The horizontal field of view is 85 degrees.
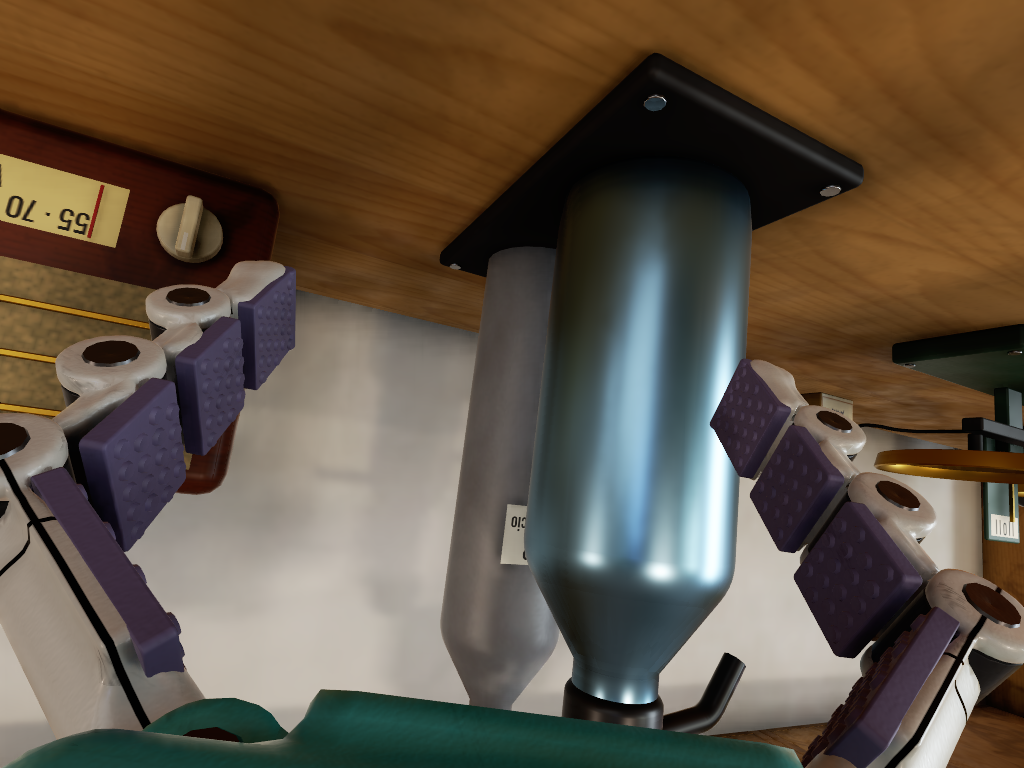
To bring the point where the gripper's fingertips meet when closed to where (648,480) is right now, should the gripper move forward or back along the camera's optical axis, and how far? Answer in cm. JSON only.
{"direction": "forward", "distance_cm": 8.0}

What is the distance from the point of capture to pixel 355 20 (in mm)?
219

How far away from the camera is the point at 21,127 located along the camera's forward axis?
30.7cm

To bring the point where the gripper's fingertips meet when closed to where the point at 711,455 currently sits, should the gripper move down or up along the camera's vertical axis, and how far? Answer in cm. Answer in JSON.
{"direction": "down", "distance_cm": 3.9}

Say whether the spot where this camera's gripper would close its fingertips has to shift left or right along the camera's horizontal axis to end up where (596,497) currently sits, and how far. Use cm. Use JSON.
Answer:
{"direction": "right", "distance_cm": 3.4}

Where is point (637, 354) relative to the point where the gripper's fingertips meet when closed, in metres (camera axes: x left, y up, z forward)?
(-0.052, 0.004, 0.091)

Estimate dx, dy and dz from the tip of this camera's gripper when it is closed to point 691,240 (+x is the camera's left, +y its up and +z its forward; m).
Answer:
(-0.078, 0.055, 0.099)

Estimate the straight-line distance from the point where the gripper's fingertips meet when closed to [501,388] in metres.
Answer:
0.215

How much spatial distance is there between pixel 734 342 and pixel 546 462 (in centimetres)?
10.1

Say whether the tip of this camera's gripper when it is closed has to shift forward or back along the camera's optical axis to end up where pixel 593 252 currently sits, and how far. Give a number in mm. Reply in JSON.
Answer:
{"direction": "forward", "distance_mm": 111}

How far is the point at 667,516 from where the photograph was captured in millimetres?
228

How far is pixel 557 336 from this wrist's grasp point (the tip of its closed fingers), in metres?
0.123

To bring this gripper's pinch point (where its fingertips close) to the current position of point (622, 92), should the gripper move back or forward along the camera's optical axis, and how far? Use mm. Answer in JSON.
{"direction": "forward", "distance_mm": 78}

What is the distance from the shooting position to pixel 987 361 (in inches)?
18.88

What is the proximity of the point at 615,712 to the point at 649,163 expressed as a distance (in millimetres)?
244

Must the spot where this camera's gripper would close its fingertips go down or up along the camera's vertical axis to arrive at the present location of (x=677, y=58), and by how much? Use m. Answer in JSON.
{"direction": "up", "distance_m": 0.118}

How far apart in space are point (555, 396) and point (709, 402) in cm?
6.8

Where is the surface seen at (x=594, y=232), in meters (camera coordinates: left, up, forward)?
(-0.039, 0.071, 0.263)

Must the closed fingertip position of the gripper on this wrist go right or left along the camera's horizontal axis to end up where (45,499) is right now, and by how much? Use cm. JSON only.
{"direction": "left", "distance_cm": 5.8}

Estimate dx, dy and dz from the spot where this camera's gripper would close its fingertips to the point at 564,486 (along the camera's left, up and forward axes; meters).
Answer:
(-0.021, -0.054, 0.095)
